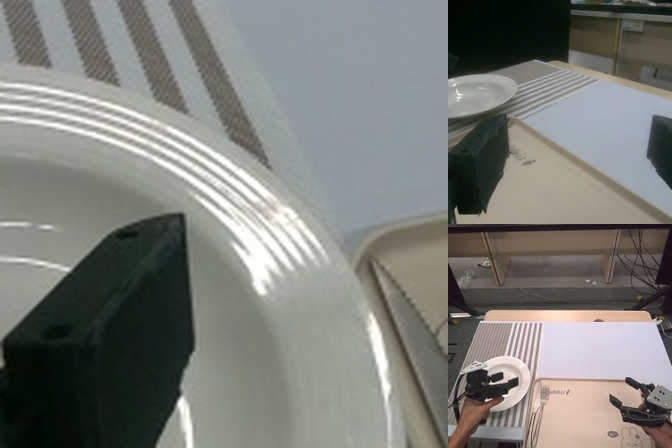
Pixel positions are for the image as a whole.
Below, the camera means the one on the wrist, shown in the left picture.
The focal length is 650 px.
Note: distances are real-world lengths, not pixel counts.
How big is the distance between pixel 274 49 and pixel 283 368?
0.560 ft

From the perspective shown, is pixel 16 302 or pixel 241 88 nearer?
pixel 16 302

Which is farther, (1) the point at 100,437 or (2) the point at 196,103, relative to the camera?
(2) the point at 196,103

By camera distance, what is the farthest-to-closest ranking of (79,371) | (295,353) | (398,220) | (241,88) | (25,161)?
(241,88)
(398,220)
(25,161)
(295,353)
(79,371)

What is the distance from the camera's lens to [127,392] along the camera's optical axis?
0.273 ft

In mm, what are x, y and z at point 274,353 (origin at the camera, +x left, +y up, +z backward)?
(-15, -37, -190)

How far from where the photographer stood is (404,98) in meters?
0.308

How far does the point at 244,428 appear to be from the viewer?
7.34 inches

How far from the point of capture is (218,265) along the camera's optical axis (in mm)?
206

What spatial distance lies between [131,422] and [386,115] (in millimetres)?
242

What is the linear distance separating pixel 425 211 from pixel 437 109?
6.7cm

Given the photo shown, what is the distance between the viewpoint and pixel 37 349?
0.244ft

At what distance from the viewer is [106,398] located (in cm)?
7.8

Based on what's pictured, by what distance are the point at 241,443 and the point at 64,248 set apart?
0.263 feet

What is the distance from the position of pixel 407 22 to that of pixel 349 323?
216mm

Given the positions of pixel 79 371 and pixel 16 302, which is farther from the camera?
pixel 16 302

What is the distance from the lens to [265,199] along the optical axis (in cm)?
21.2

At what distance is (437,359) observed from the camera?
223 millimetres

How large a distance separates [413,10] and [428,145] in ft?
0.337

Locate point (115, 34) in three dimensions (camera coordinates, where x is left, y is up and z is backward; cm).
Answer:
(4.4, 8.0, -28.8)

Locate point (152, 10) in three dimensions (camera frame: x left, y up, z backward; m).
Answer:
(0.031, 0.096, -0.301)

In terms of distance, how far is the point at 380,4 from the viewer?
1.136 feet

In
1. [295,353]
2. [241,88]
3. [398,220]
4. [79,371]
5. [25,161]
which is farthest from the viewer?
[241,88]
